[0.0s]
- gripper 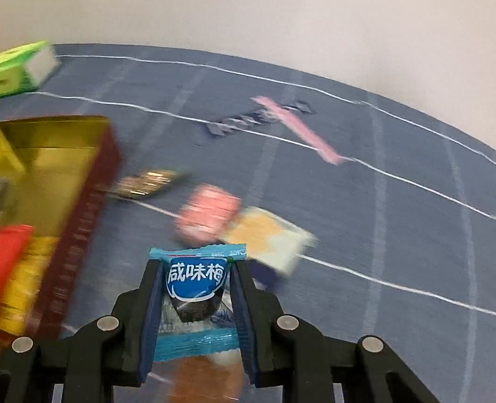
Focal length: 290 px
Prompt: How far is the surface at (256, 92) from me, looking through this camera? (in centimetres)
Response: That's 35.6 centimetres.

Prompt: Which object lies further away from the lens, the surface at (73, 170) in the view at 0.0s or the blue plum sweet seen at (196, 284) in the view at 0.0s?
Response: I think the surface at (73, 170) in the view at 0.0s.

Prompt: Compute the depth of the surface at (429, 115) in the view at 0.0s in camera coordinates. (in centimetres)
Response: 37.5 centimetres or so.

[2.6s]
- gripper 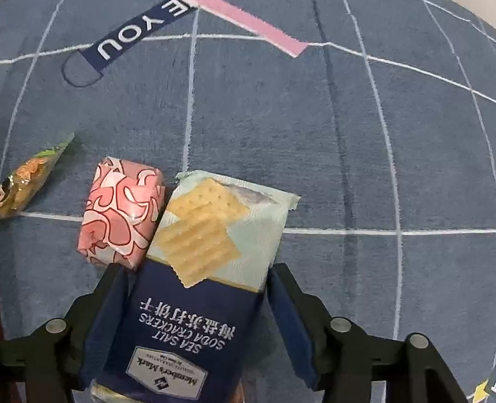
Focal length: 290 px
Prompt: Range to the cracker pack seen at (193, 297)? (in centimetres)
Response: Close to 10.7 centimetres.

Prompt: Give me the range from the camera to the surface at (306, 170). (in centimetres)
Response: 15.3 centimetres or so.

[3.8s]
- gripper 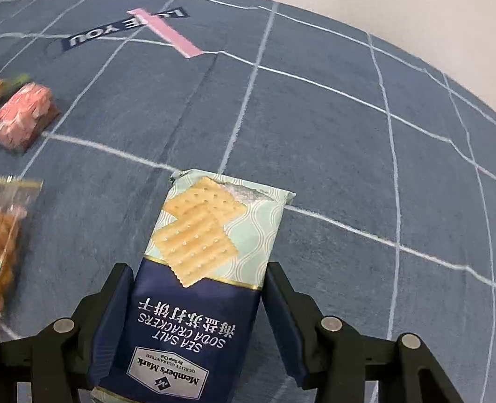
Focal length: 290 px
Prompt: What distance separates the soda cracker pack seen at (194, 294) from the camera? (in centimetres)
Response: Around 10.0 centimetres.

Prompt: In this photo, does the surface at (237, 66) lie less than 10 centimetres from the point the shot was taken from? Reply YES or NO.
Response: NO

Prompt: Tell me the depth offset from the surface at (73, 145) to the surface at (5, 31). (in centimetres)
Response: 6.0 centimetres behind.

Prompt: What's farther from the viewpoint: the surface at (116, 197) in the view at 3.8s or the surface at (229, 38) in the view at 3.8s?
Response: Looks like the surface at (229, 38) in the view at 3.8s.

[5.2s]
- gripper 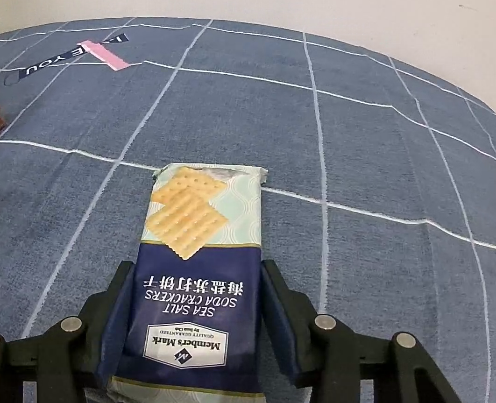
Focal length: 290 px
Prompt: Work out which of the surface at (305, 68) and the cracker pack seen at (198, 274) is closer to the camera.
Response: The cracker pack seen at (198, 274) is nearer.

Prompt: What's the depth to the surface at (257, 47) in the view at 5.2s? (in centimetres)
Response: The depth is 28.5 centimetres.

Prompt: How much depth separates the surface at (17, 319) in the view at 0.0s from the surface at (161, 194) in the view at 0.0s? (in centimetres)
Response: About 10.2 centimetres further away.

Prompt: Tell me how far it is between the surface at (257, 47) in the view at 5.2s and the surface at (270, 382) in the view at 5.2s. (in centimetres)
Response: About 30.4 centimetres, straight-line.

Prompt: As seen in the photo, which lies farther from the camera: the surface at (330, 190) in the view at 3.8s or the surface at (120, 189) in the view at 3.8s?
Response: The more distant is the surface at (330, 190) in the view at 3.8s.

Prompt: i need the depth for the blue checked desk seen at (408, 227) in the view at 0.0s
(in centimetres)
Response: Looks like 25.4 centimetres.

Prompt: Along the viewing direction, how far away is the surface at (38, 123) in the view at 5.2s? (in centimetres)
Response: Estimated at 17.7 centimetres.

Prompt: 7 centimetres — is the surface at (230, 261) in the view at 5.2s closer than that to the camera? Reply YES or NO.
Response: NO

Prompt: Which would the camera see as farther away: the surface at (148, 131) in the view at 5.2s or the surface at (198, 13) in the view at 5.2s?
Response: Farther: the surface at (198, 13) in the view at 5.2s

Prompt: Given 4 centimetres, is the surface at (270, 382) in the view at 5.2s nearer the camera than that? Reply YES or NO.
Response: NO

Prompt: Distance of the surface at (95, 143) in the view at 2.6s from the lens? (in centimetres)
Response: 14.5 centimetres, roughly.

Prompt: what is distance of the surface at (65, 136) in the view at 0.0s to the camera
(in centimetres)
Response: About 26.1 centimetres.

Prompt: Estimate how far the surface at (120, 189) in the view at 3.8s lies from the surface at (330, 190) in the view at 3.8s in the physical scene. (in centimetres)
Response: They're about 12.9 centimetres apart.

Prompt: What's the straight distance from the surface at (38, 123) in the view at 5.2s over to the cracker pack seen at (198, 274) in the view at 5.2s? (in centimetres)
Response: The distance is about 18.3 centimetres.

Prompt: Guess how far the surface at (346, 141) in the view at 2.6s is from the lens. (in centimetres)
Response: 16.1 centimetres from the camera.

